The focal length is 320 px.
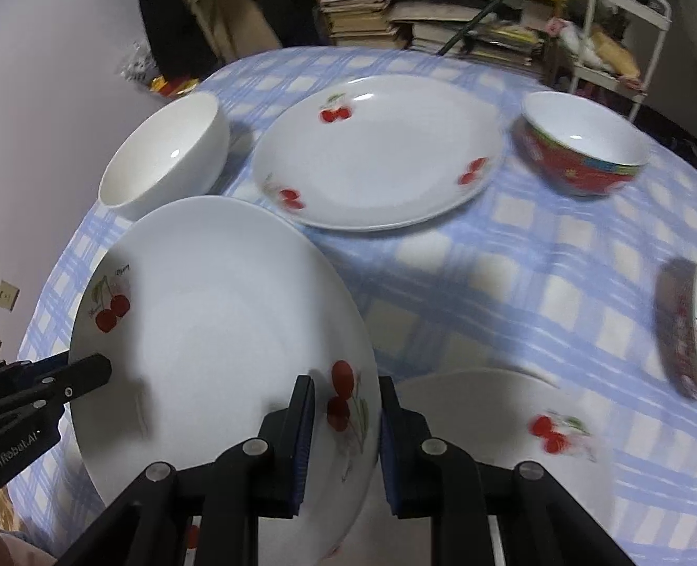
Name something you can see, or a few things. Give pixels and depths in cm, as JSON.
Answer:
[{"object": "white bowl", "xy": [168, 153], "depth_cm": 27.1}]

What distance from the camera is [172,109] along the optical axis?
0.250 meters

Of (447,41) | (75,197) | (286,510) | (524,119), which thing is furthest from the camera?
(75,197)

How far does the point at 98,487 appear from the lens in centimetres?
11.0

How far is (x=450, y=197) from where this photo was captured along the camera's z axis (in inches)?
7.86

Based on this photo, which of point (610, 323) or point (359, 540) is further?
point (610, 323)

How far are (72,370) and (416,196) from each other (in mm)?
241

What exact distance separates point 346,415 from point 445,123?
0.240 m

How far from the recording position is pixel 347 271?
0.675 feet

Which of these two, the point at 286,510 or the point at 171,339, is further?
the point at 171,339

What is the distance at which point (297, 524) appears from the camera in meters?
0.102

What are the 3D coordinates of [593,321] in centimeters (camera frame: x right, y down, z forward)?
(15.8, 2.2, 16.3)

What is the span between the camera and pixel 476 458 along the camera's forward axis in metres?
0.144

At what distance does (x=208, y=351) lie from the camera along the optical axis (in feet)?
0.475

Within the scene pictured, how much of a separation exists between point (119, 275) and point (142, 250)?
0.023m

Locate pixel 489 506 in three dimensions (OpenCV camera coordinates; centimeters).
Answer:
(3.6, 5.5, 6.0)

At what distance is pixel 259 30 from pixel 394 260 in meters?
0.984

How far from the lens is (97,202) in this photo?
1.109 ft
